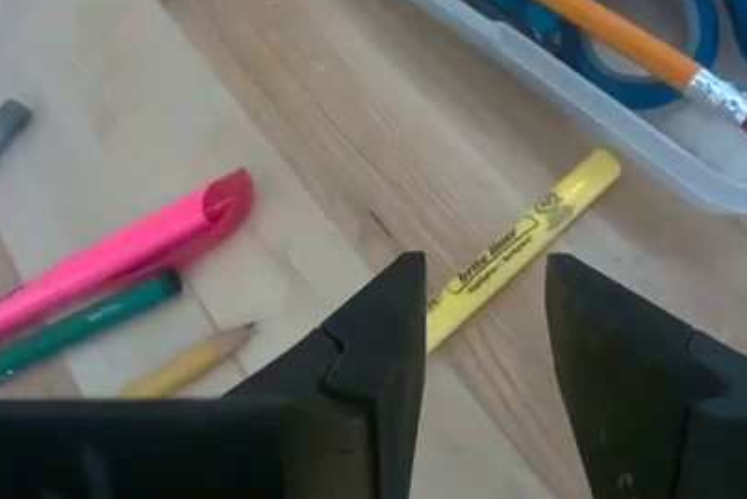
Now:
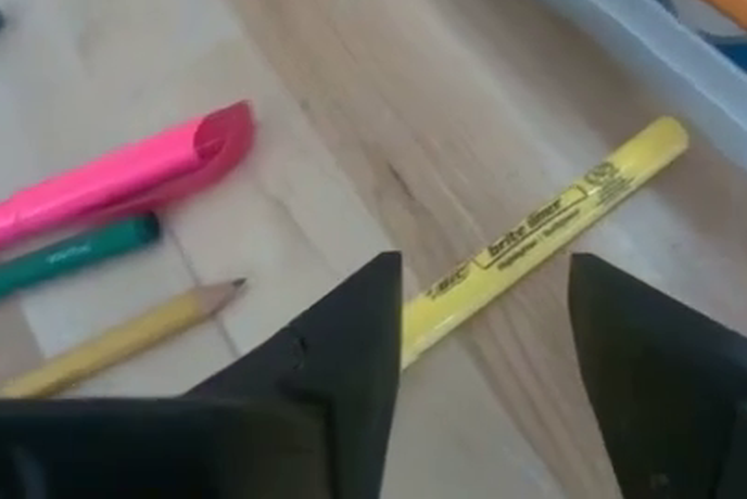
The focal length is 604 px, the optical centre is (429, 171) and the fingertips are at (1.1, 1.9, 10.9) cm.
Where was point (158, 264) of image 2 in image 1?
[181, 315]
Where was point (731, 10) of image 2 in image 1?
[638, 57]
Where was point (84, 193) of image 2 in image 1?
[114, 260]
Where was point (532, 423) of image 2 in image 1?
[512, 424]
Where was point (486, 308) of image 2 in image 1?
[463, 327]
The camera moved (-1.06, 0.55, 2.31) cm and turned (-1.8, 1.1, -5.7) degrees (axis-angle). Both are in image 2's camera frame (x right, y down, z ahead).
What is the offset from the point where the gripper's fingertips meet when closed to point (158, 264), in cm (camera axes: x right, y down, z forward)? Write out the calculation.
Match in image 1: (181, 315)
Lens distortion: small
With the camera's turn undone = (181, 315) rotated by (1.8, -1.1, 5.7) degrees = (157, 270)
Parallax in y = 270 - 264 = 6 px, too small to triangulate
Depth by eye ≈ 14.9 cm
Right of the camera = (x - centre x) * depth / focal length = (158 - 429) * 14.9 / 604 = -6.7 cm
Down from the camera = (y - centre y) * depth / focal length = (264 - 171) * 14.9 / 604 = 2.3 cm
From the fingertips = (right, down, depth) - fingertips = (-6.7, 2.3, 14.9) - (1.1, 1.9, 10.9) = (-7.8, 0.4, 4.0) cm
Between the fingers? no
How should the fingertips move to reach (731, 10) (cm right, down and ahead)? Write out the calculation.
Match in image 1: (638, 57)
Lens distortion: small
With the camera's turn undone = (638, 57) rotated by (1.8, -1.1, 5.7) degrees = (637, 59)
Parallax in x = 637 - 731 = -94 px
Pixels from centre = 637 - 429 = 208 px
Depth = (focal length * move right - pixels from centre * move ahead) / parallax = (604 * (-1.06) - 208 * 2.31) / (-94) = (-640.24 - 480.48) / (-94) = -1120.72 / (-94) = 11.9 cm
Right of the camera = (x - centre x) * depth / focal length = (731 - 429) * 11.9 / 604 = 6.0 cm
Down from the camera = (y - centre y) * depth / focal length = (10 - 171) * 11.9 / 604 = -3.2 cm
From the fingertips = (right, down, depth) - fingertips = (6.0, -3.2, 11.9) - (1.1, 1.9, 10.9) = (4.9, -5.1, 1.0) cm
Between the fingers? no
